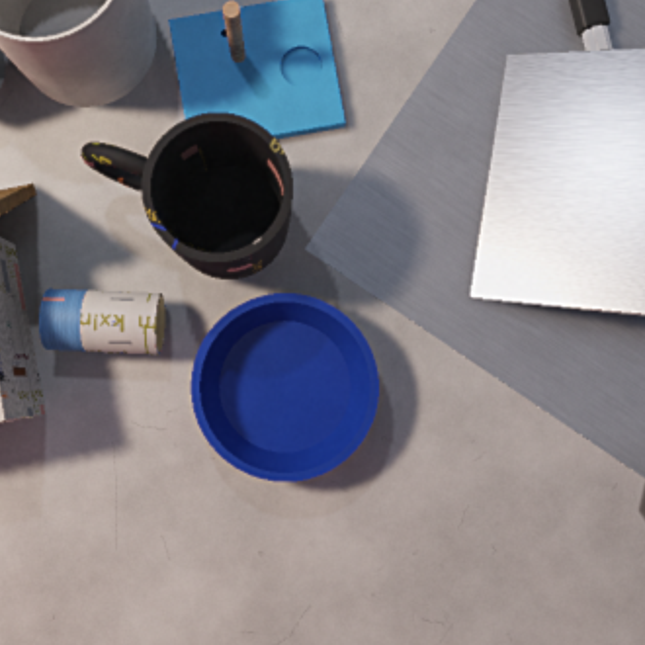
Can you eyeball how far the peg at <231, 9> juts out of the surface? 0.06 m
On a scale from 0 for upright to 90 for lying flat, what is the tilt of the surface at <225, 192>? 90°
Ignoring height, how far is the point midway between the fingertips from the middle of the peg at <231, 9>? 0.19 m
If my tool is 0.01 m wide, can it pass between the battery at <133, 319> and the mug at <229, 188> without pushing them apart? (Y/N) Y
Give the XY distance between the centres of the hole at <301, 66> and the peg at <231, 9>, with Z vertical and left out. 0.04 m
